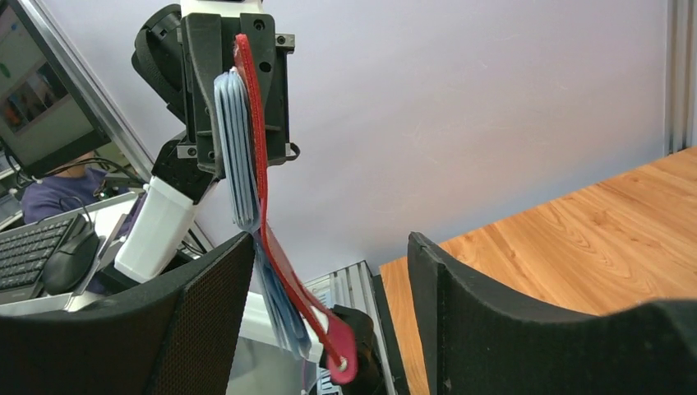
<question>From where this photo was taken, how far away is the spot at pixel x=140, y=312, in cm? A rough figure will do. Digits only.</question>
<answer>7</answer>
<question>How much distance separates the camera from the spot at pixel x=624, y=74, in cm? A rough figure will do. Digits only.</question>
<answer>69</answer>
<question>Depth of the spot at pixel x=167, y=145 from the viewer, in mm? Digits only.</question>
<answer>339</answer>
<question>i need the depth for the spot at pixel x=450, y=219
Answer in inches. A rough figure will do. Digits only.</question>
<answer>31</answer>
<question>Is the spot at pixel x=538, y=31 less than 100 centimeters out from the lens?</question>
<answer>yep</answer>
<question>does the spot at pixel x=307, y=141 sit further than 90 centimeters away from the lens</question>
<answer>nope</answer>
